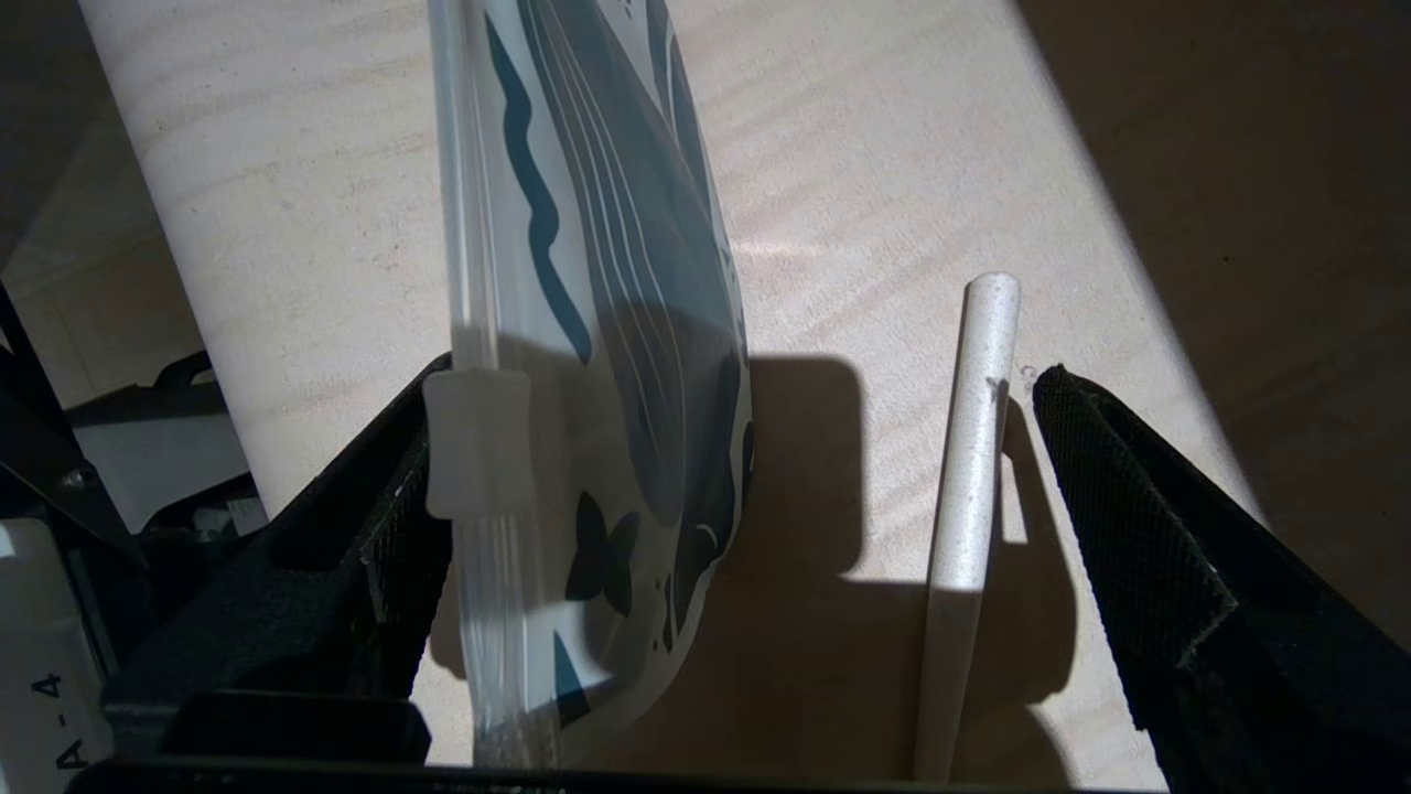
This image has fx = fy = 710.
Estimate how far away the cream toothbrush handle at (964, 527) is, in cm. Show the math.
Actual size ≈ 1.3 cm
Edges: (934, 523), (994, 531)
Size in the image = √((994 − 934)² + (531 − 523)²) = 61 px
Depth = focal length × actual size ÷ size in the image = 710 × 1.3 ÷ 61 = 15.1 cm
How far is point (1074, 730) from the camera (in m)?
0.146
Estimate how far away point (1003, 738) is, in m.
0.147
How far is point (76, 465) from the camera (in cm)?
33.4
